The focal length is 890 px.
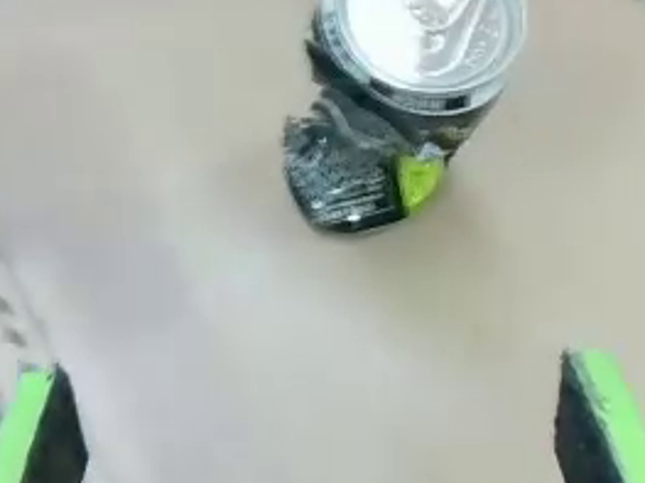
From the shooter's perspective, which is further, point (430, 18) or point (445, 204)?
point (445, 204)

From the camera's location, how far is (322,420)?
311 millimetres

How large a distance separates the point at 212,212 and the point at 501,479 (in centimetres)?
14.6

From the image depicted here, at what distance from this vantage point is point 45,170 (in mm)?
332

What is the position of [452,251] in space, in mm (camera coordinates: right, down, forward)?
(50, 4, 340)

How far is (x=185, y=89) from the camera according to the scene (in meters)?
0.352

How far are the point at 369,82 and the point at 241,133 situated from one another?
0.415 feet

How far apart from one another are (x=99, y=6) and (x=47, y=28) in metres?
0.024

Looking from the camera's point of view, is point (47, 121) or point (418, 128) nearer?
point (418, 128)

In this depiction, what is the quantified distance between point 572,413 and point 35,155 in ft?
0.841

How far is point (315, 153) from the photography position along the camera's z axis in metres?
0.320

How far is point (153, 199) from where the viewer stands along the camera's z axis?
333mm

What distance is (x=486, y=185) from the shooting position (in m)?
0.352

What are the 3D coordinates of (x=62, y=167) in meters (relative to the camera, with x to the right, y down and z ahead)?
(-0.101, -0.027, 0.333)

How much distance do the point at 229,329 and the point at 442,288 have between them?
0.082m

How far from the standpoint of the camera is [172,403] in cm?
30.7

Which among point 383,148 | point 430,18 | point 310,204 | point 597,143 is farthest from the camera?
point 597,143

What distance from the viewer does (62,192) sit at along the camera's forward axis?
33.0 cm

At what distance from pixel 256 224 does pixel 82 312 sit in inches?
2.89

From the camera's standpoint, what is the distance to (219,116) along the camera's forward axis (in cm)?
34.9

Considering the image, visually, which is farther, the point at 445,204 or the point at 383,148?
the point at 445,204

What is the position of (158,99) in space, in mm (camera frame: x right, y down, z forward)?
(-66, -57, 349)

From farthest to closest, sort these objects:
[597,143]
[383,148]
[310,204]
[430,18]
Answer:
[597,143] > [310,204] > [383,148] > [430,18]
